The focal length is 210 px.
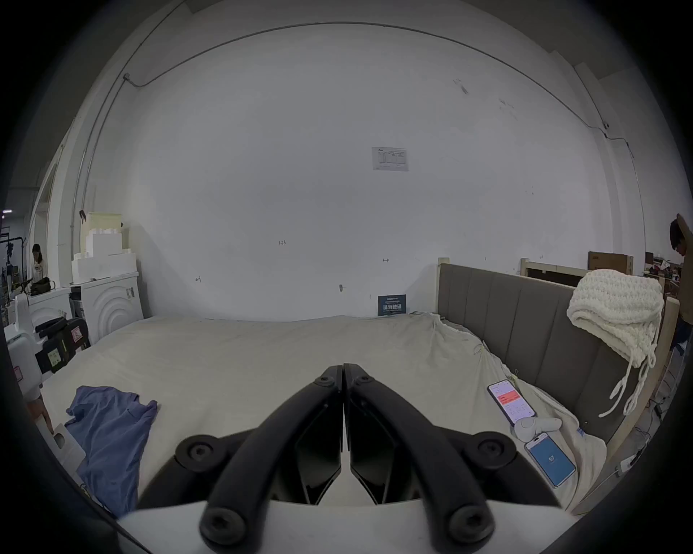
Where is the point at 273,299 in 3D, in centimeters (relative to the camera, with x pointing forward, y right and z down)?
(120.7, -45.0, 13.8)

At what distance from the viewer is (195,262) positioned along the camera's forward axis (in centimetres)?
115.5

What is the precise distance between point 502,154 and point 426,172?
0.795 metres

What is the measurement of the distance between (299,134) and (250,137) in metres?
0.346

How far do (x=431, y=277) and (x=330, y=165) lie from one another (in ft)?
3.073

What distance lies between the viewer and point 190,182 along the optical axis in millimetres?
1076

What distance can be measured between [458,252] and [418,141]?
786 millimetres

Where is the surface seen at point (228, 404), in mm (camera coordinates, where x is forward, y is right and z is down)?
(437, -329, 352)

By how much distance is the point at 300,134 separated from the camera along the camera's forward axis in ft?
3.541

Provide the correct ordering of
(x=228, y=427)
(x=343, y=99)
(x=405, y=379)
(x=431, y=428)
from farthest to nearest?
(x=343, y=99) > (x=405, y=379) > (x=228, y=427) > (x=431, y=428)

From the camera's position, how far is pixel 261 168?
1100mm

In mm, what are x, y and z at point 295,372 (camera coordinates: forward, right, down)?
(626, -171, 318)

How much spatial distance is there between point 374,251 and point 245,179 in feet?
3.071

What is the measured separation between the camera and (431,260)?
1.218m

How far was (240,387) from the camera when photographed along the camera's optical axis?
52.2 centimetres

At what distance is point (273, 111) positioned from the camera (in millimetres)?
1041

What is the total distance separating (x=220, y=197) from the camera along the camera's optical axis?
1108 millimetres

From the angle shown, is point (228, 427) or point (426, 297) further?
point (426, 297)

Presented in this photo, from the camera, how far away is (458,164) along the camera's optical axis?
1137mm

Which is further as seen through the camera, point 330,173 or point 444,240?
point 444,240

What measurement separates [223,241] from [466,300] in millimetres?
1405

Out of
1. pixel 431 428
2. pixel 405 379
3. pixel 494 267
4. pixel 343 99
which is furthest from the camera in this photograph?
pixel 494 267
